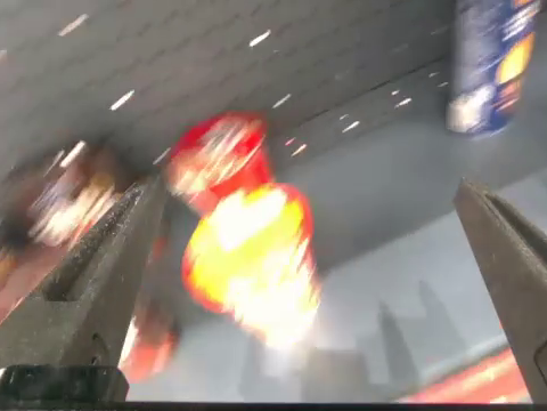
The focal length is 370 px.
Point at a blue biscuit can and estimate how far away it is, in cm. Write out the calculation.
Position in the image: (494, 22)
Opposite edges: (454, 63), (524, 69)
Apparent size = sqrt((524 - 454)**2 + (69 - 63)**2) = 70 px
Physical size ~ 6.8 cm
Depth = focal length * physical size / apparent size = 370 * 6.8 / 70 = 35.9 cm
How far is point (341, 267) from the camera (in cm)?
36.3
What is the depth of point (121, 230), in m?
0.09
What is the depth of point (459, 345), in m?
0.29
